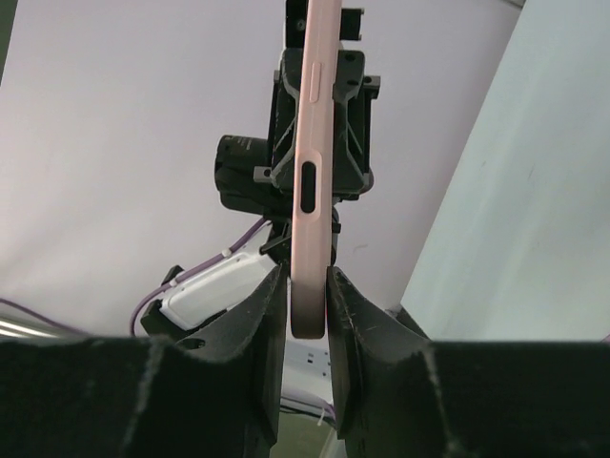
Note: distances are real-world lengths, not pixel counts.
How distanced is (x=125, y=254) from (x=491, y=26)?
2.983 feet

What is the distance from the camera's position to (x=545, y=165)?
0.515m

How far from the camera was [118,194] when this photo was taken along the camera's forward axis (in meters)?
0.755

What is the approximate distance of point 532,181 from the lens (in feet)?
1.740

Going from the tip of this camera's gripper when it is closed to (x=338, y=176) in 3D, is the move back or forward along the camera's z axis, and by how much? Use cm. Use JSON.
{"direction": "forward", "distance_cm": 8.0}

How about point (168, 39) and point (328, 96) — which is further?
point (168, 39)

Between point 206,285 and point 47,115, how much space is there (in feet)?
1.831

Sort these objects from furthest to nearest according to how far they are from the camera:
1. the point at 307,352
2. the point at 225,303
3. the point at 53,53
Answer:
the point at 53,53, the point at 307,352, the point at 225,303

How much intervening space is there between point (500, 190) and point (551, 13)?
0.325 metres

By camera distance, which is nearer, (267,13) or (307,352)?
(307,352)

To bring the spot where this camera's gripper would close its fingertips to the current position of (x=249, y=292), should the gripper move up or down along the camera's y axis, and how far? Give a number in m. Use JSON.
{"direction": "down", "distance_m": 0.054}

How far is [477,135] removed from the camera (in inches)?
29.25

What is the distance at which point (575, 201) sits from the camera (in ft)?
1.453

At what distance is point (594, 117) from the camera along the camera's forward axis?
0.458 metres

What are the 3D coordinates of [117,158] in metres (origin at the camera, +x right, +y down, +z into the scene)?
(-0.384, -0.145, 0.741)

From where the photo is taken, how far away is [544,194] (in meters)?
0.498

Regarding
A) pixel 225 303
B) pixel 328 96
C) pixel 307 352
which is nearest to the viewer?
pixel 328 96

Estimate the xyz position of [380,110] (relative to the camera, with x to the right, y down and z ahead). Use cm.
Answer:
(15.3, -26.0, 79.7)

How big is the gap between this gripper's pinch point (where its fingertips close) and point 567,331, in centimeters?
38.1

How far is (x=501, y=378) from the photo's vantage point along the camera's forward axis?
0.106 ft

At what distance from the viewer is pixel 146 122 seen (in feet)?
2.392

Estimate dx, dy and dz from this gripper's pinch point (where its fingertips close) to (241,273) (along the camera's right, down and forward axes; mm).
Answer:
(-75, 30, 272)

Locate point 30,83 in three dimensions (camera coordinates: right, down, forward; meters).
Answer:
(-0.532, -0.283, 0.704)

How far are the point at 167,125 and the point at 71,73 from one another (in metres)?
0.198

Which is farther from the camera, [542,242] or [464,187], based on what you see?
[464,187]

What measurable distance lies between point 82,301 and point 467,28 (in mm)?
1008

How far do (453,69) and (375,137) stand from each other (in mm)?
219
